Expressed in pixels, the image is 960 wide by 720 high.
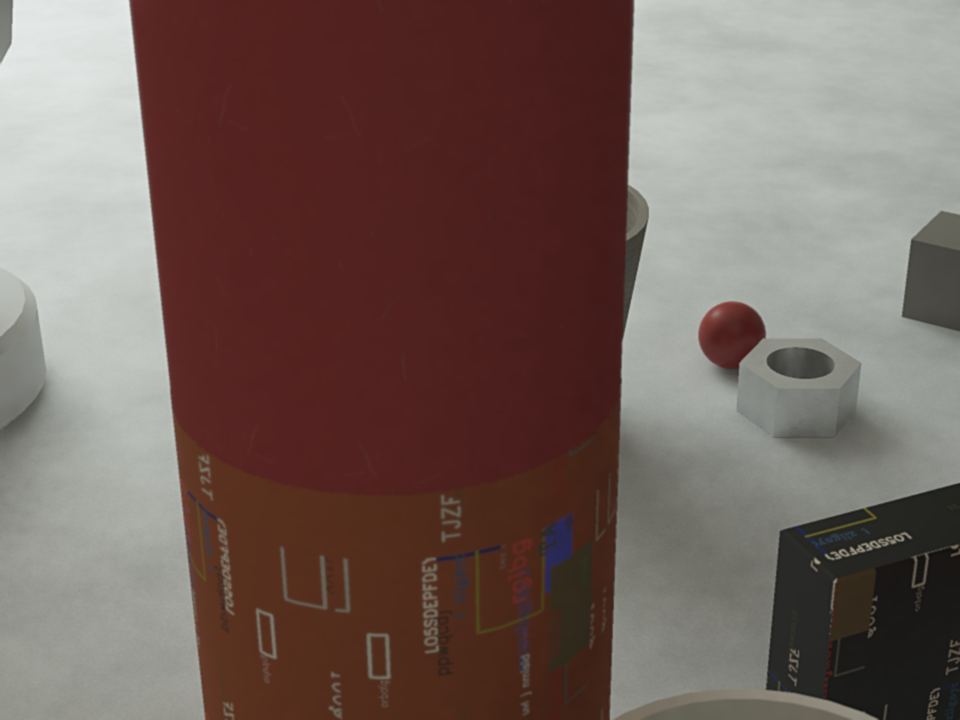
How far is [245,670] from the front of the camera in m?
0.327

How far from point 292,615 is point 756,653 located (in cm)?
22.8

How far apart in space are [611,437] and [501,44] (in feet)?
0.296

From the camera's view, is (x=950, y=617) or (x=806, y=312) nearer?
(x=950, y=617)

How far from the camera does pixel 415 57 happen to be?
0.852ft

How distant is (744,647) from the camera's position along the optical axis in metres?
0.507

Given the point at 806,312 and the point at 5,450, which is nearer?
the point at 5,450

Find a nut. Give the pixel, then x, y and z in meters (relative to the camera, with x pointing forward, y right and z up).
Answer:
(798, 387), at (0.606, 0.113, -0.010)

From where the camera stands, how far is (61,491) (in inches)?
23.11

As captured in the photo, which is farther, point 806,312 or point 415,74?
point 806,312

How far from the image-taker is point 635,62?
0.995 m

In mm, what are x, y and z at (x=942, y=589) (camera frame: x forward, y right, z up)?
(420, 114, -57)

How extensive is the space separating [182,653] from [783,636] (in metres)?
0.182

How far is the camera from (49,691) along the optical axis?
0.492 meters

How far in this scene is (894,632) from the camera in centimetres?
42.0

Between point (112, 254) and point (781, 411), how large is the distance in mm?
318

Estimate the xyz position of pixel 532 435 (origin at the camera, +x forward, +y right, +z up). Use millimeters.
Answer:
(300, 9, -13)

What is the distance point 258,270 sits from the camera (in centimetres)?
28.1
